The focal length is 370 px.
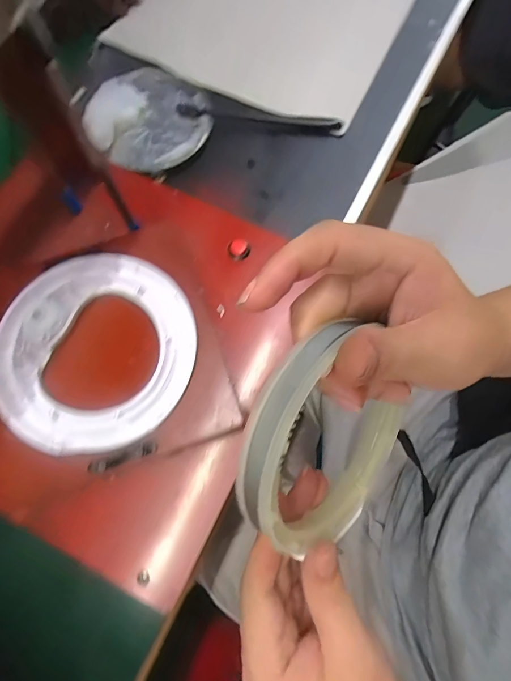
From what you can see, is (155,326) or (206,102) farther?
(206,102)

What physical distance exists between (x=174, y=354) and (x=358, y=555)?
0.346 metres

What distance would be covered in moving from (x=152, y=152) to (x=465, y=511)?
0.461 metres

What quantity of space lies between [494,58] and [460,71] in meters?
0.061

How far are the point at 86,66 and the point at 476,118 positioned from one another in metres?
1.344

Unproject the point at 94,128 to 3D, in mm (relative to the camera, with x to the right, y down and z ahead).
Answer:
(-163, -214, 369)

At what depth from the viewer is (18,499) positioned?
251 mm

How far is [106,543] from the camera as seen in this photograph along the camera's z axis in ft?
0.813

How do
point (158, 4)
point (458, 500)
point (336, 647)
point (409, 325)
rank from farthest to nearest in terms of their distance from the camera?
point (158, 4), point (458, 500), point (336, 647), point (409, 325)

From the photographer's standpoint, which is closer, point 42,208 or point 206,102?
point 42,208

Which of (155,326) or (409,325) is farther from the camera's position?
(155,326)

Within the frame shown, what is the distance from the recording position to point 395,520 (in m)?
0.411

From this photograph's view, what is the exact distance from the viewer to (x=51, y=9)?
0.403 m

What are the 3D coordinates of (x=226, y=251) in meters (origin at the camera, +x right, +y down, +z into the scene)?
(-0.024, -0.074, 0.302)

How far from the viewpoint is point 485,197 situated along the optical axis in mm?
846

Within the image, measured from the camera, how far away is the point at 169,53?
0.635 metres

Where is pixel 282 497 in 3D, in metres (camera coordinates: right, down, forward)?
(0.016, 0.092, 0.214)

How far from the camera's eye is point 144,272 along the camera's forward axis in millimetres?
260

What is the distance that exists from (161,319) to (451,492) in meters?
0.309

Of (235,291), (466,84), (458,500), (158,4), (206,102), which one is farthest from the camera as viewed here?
(466,84)

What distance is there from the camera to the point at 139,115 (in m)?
0.397

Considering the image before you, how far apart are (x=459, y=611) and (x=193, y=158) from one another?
472mm

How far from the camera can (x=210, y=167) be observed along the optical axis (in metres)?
0.380
